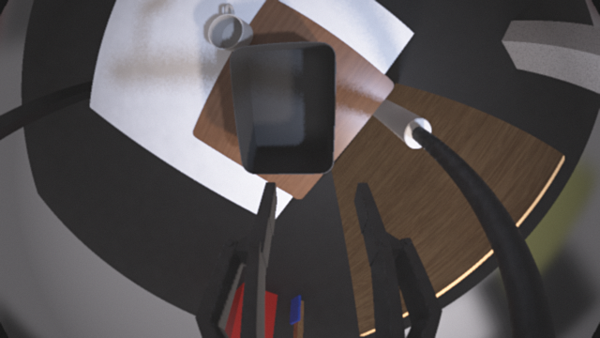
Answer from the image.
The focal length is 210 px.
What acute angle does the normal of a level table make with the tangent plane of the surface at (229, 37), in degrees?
Around 90 deg
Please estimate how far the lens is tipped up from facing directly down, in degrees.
Around 28 deg
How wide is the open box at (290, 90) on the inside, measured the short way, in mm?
Around 194mm
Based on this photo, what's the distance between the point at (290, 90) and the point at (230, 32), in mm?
Around 218mm
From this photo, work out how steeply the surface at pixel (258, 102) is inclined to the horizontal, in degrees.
Around 0 deg
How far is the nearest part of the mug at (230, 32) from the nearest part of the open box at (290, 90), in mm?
Around 23mm
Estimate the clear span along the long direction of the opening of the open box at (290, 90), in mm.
Around 264mm
